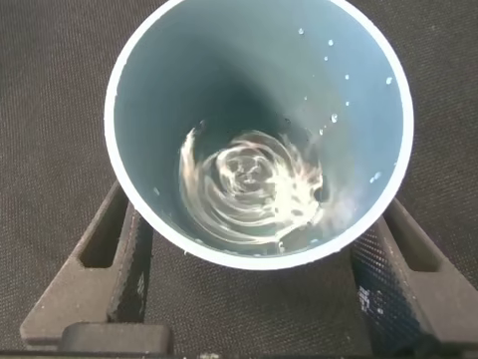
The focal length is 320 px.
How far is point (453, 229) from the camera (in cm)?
16.6
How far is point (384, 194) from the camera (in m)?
0.076
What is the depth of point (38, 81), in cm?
19.5
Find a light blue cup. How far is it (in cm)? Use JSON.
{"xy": [230, 63], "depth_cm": 12.2}
